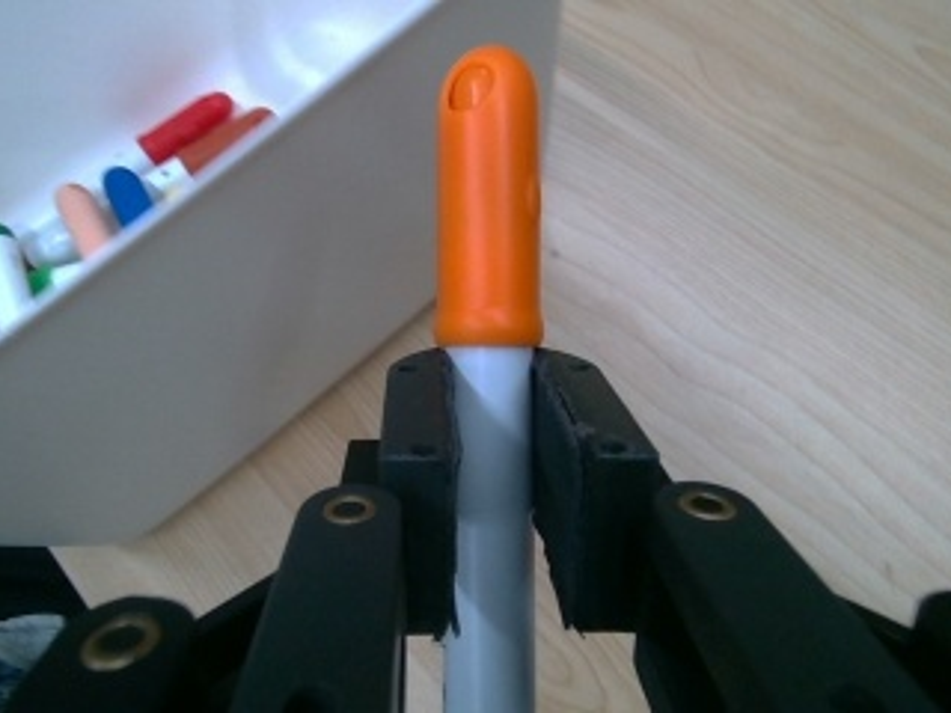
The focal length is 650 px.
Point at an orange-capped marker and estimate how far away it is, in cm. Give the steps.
Position in the image: (488, 209)
Endpoints: (488, 46), (488, 343)
Apparent span = 343 − 46 = 297 px
True span ≈ 4.3 cm
Depth = focal length × true span ÷ apparent span = 650 × 4.3 ÷ 297 = 9.4 cm
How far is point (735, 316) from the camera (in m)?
0.255
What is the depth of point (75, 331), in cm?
13.5
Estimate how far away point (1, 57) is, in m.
0.250
